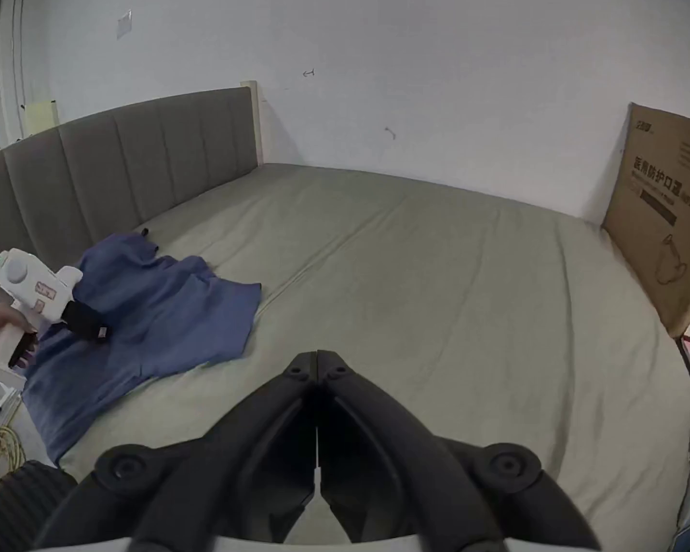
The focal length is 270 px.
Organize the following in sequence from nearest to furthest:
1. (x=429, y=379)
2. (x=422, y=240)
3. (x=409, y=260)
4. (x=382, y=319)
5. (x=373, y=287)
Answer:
(x=429, y=379) < (x=382, y=319) < (x=373, y=287) < (x=409, y=260) < (x=422, y=240)

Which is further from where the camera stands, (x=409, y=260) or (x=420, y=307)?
(x=409, y=260)

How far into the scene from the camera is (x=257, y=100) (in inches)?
38.25

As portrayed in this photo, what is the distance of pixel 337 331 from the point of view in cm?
39.9

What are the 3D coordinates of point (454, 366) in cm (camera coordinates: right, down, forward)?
(15.3, 12.7, 35.4)

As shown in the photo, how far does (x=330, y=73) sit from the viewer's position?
0.834m

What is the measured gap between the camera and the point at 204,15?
75.5 cm

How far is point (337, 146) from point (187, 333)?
0.908m

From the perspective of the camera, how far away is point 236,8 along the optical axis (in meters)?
0.718

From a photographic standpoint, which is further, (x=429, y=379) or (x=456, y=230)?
(x=456, y=230)

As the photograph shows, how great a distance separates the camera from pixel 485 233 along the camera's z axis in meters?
0.654

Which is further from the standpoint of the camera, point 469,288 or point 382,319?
point 469,288

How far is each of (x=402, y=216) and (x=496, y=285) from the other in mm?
315

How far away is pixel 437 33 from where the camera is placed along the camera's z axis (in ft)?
2.074

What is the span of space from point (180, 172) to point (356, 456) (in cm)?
92.9

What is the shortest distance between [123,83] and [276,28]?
1.323 metres

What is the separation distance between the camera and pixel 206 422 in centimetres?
27.0

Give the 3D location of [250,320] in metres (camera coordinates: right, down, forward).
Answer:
(-0.144, 0.071, 0.403)

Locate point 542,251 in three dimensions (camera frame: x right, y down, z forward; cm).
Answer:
(51.3, -4.6, 59.4)

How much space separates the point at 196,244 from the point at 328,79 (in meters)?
0.784

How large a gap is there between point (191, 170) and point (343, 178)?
0.542 metres

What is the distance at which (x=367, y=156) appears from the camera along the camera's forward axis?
993 millimetres

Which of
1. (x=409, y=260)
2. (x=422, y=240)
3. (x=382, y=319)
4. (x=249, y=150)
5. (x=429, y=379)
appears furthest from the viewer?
(x=249, y=150)
